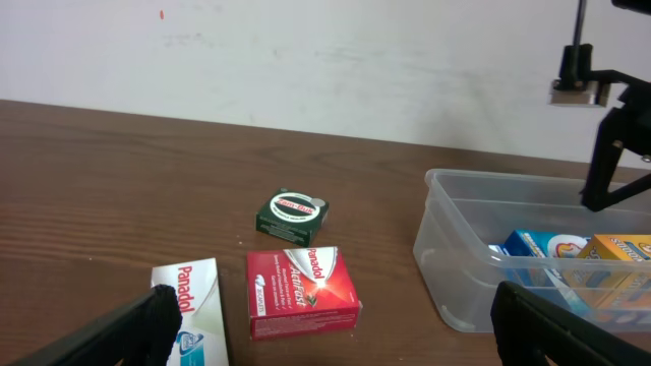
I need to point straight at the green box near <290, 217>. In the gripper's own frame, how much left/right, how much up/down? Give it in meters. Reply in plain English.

Move 0.041 m left and 0.117 m down.

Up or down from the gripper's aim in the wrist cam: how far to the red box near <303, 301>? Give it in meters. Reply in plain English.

Jog 0.126 m down.

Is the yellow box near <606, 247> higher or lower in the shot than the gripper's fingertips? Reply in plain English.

The yellow box near <606, 247> is higher in the shot.

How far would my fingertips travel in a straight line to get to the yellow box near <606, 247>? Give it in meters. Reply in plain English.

Estimated at 0.315 m.

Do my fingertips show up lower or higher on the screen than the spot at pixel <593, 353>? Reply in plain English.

In the picture, the fingertips appear higher than the spot at pixel <593, 353>.

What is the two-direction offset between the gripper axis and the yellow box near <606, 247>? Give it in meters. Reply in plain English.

Move 0.247 m right and 0.106 m down.

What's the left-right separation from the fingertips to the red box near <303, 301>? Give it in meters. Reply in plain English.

Best guess: 0.019 m left.

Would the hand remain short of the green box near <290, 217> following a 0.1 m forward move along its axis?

yep

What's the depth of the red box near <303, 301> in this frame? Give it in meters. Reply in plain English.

It's 0.261 m away.

